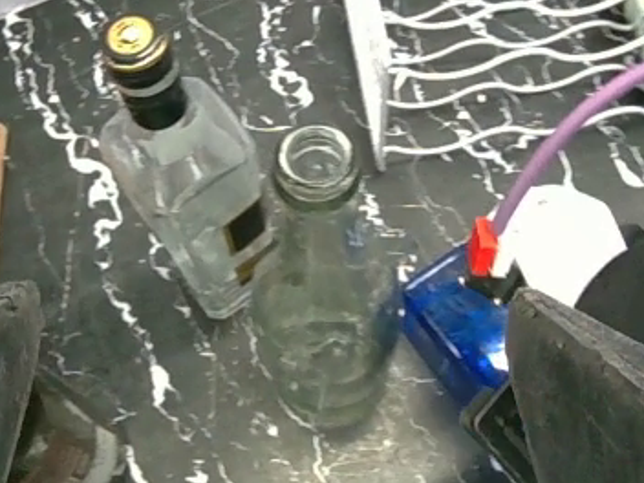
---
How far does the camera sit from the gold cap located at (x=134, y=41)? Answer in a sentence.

It's roughly 313 millimeters from the lens.

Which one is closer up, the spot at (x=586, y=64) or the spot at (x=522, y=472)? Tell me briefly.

Looks like the spot at (x=522, y=472).

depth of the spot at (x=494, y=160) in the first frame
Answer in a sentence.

The camera is 599 millimeters from the spot at (x=494, y=160) in the first frame.

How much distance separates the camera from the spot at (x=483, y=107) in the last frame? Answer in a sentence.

I'd estimate 615 millimeters.

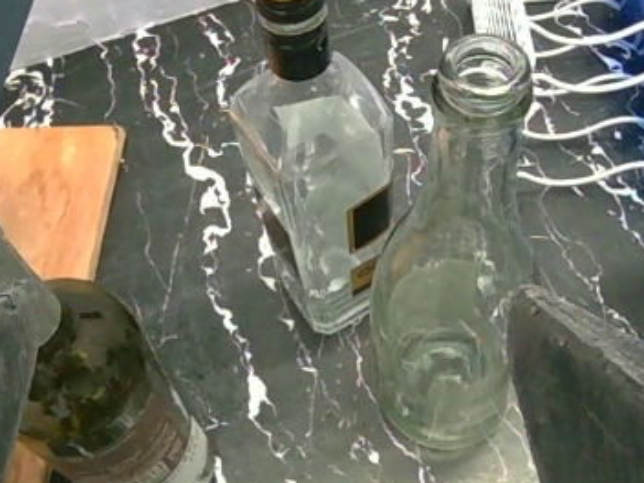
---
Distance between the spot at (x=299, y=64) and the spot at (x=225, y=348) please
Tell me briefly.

250 millimeters

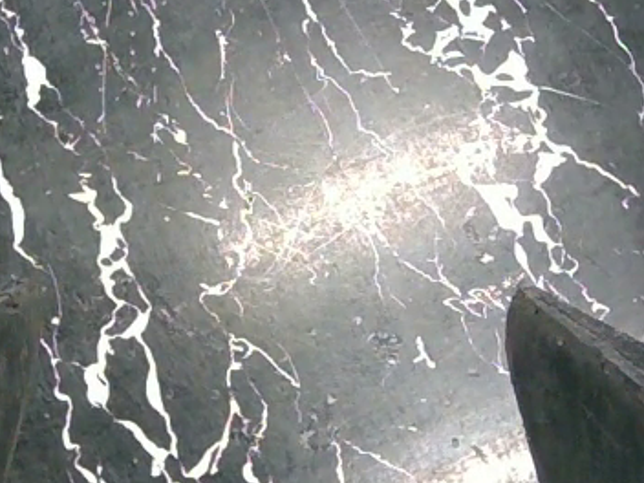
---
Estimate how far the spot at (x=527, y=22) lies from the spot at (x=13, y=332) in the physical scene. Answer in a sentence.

It comes to 348 millimeters.

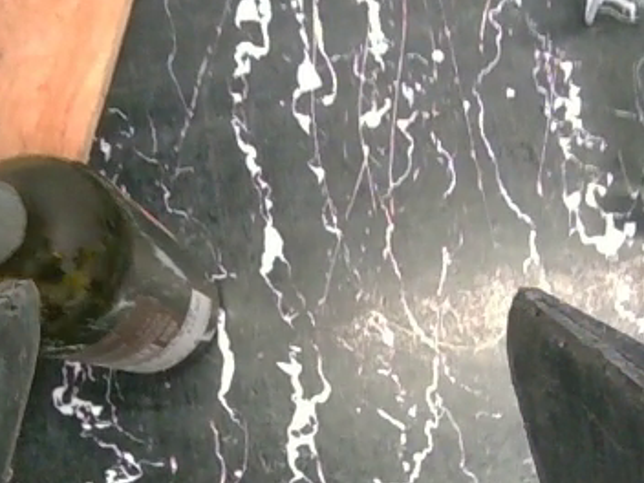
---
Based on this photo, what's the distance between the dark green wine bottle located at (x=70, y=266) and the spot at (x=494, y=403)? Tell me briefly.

Looks like 258 millimeters.

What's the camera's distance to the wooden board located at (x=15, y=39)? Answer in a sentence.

I'd say 496 millimeters.

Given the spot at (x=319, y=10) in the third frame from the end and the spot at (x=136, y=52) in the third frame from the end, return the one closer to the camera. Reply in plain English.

The spot at (x=319, y=10) in the third frame from the end, it seems.

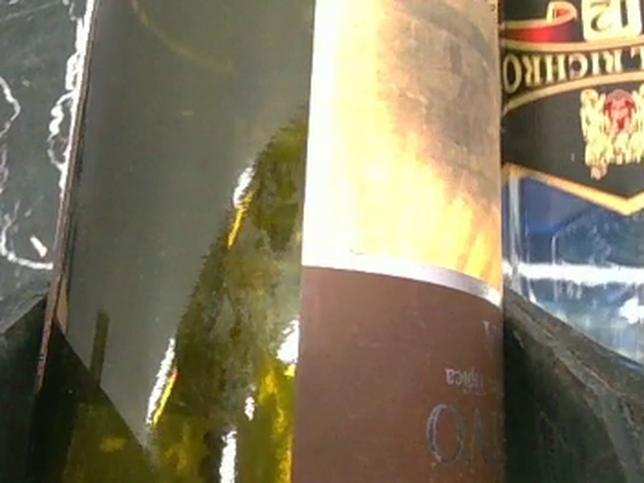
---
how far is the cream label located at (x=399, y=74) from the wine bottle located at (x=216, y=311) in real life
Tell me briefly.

Roughly 46 millimeters in a straight line.

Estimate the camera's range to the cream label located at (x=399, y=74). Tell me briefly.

122 millimeters.

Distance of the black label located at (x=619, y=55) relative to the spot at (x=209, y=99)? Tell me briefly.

Straight line: 104 millimeters.

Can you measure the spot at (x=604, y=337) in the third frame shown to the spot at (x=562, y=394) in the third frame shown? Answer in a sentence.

I get 14 millimeters.

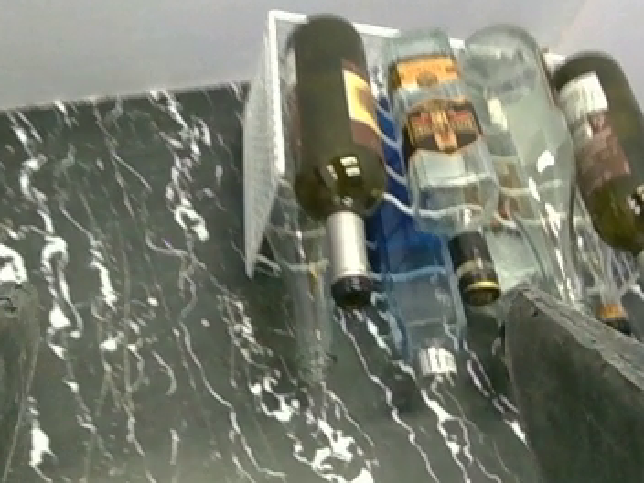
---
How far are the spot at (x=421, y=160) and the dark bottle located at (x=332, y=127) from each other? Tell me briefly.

Somewhere around 79 millimeters.

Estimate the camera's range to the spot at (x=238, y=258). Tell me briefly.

About 732 millimeters.

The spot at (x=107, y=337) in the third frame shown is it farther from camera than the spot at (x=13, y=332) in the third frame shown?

yes

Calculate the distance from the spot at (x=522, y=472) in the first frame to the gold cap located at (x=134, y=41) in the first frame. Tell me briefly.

Approximately 251 millimeters.

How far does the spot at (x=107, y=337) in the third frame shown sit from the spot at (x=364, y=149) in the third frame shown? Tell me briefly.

Looks like 160 millimeters.

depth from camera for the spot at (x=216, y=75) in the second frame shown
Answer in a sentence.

It's about 654 millimeters away.

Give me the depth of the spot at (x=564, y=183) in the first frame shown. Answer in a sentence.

The depth is 589 millimeters.

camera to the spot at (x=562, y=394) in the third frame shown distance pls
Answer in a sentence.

The depth is 125 millimeters.

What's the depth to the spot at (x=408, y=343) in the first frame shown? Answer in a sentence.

Its depth is about 549 millimeters.

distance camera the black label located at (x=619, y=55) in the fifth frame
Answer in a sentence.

I'd say 177 millimeters.

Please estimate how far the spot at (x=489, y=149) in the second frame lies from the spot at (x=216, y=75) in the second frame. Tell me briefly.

430 millimeters or so.

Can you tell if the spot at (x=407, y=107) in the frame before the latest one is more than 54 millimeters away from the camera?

yes

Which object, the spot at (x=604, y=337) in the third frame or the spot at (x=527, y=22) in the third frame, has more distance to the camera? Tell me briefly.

Looks like the spot at (x=527, y=22) in the third frame.

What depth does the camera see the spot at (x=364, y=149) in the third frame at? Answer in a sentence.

It's roughly 404 millimeters from the lens.

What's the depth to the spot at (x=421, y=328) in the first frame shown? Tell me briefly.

Around 507 millimeters.

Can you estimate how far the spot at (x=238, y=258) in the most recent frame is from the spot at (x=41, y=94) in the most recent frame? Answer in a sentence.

The distance is about 268 millimeters.

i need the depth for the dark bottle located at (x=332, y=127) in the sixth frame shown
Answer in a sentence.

It's roughly 611 millimeters from the lens.

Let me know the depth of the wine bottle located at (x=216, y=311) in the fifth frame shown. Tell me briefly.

110 millimeters from the camera.

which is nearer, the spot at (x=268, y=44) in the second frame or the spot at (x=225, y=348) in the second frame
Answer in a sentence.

The spot at (x=268, y=44) in the second frame is closer.

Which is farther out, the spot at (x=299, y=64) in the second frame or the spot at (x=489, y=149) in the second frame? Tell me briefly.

Farther: the spot at (x=299, y=64) in the second frame

